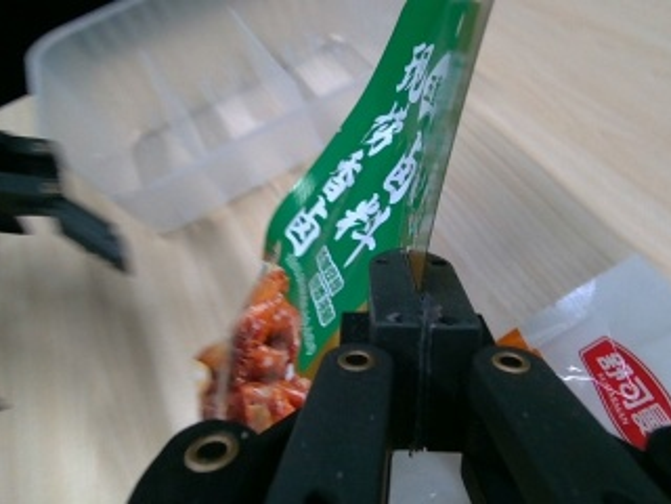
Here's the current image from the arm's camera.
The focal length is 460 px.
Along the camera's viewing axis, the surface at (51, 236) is 35.6 centimetres out.
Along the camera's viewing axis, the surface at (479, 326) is 7.3 centimetres out.
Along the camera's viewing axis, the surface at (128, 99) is 37.5 centimetres out.
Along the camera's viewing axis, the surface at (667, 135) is 27.3 centimetres out.
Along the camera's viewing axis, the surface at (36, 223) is 36.9 centimetres out.
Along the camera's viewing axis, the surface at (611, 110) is 29.6 centimetres out.
